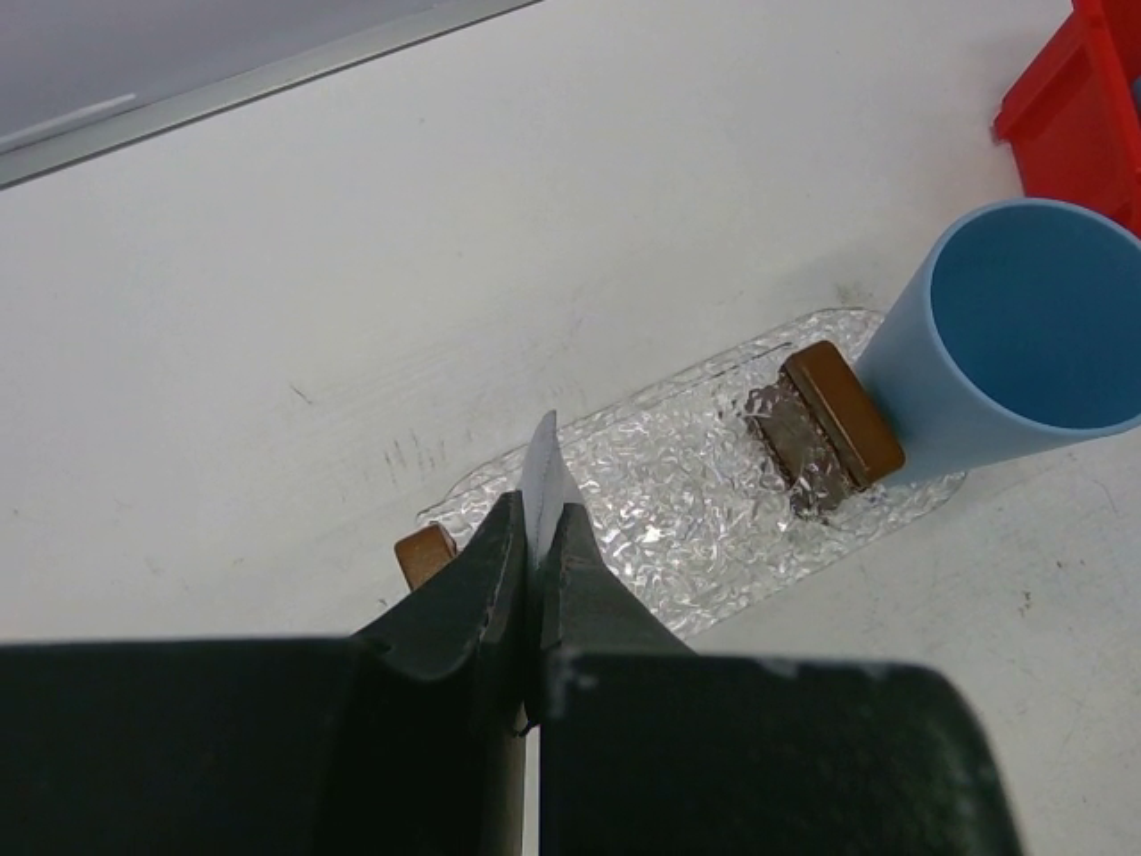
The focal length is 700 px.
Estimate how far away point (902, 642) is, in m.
0.326
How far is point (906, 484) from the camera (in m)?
0.339
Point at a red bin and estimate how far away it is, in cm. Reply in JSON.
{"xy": [1067, 120], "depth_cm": 35.6}
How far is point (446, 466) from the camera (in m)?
0.350
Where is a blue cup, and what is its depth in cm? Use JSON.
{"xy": [1004, 355], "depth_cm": 30.1}
